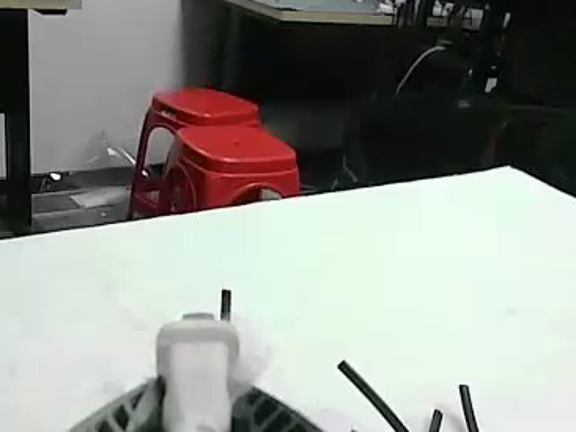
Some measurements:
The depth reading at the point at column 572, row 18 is 1.7 meters.
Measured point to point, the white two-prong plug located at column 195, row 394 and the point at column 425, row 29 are 2.3 meters apart.
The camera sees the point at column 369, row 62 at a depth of 2.7 meters.
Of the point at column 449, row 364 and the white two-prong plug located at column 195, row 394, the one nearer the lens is the white two-prong plug located at column 195, row 394.
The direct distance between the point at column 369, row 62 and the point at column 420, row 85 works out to 0.4 meters.
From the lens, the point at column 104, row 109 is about 2.3 meters away.
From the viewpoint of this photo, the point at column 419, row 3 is 2.2 meters away.
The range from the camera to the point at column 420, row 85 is 2.3 meters.
